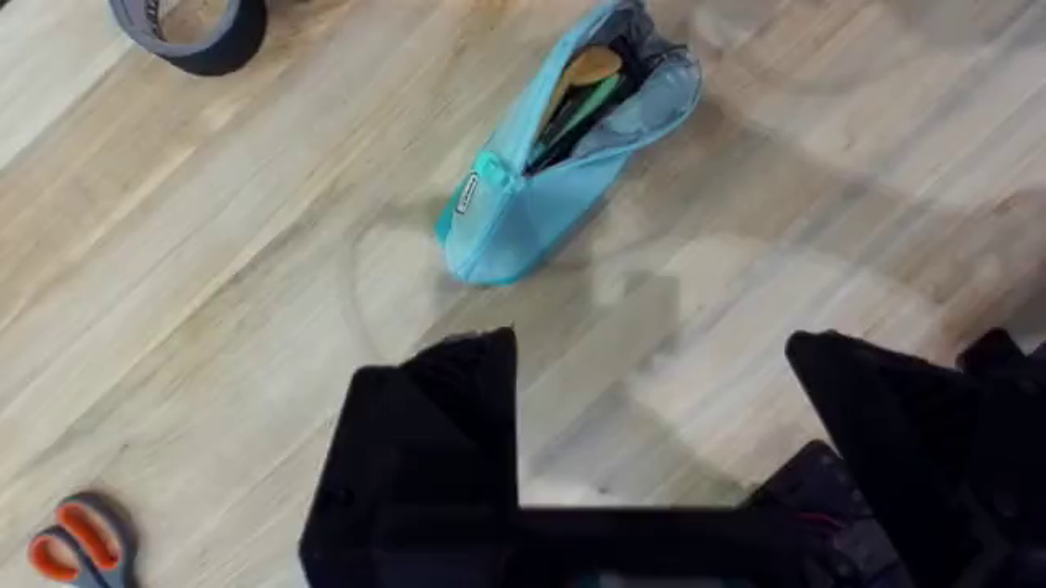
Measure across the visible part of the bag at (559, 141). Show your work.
True span ~ 23.0 cm
Endpoints: (444, 257), (663, 39)
Span in the image = sqrt((663 - 444)**2 + (257 - 39)**2) = 309 px
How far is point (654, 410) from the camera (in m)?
0.500
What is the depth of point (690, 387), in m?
0.499
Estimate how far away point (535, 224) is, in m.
0.422
